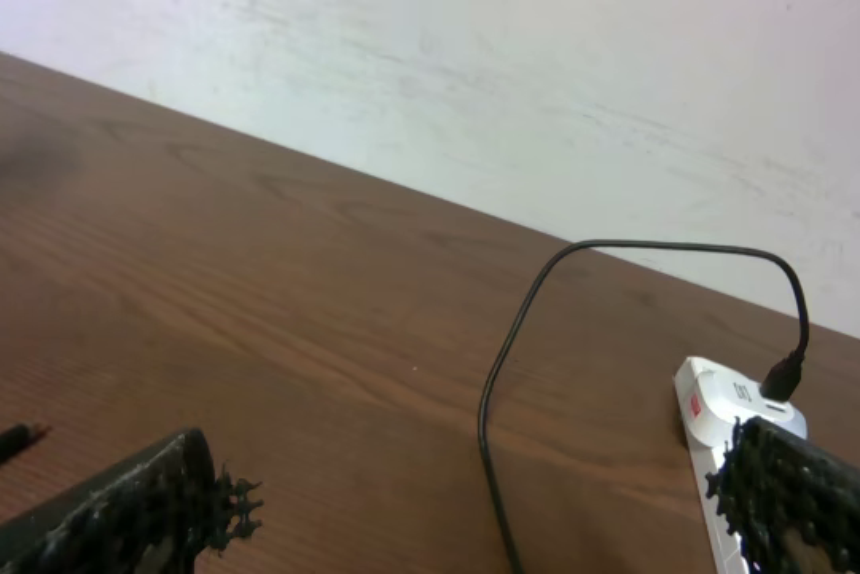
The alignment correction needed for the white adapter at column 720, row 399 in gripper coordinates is 0.162 meters to the right and 0.131 meters down.
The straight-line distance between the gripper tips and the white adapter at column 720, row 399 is 0.287 meters.
